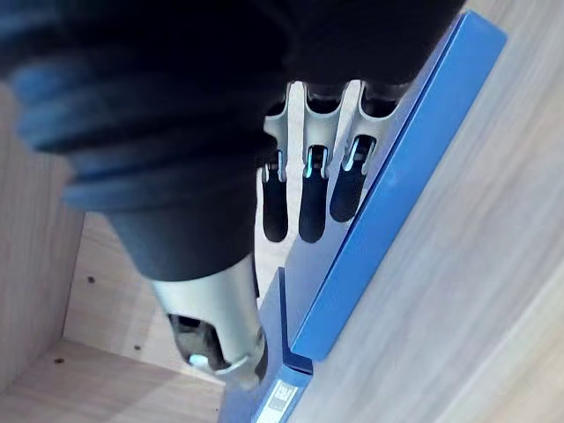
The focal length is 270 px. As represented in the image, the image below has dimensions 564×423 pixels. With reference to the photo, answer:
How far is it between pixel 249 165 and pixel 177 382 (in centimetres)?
55.5

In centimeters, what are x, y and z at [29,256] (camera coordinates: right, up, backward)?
(-30.8, -4.2, -33.0)

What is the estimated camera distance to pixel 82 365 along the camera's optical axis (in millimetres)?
447

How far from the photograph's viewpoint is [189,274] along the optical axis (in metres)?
0.07

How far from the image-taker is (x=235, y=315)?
7.8cm

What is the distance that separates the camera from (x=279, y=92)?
6.2 centimetres

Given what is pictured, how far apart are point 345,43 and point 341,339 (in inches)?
10.96

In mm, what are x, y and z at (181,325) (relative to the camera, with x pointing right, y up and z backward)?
(-27, -30, -76)

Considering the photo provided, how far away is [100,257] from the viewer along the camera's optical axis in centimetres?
45.6

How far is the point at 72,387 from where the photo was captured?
0.41m

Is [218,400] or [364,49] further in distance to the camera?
[218,400]

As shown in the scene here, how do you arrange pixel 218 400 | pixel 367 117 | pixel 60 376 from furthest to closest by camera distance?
1. pixel 218 400
2. pixel 60 376
3. pixel 367 117

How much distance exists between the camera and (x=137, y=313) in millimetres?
492

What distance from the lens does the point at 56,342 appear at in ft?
1.51

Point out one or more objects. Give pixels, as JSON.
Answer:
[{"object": "blue folder", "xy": [399, 177]}]

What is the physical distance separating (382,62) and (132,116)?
66mm

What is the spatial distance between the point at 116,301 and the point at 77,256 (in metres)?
0.11

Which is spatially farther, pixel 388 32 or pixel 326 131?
pixel 326 131
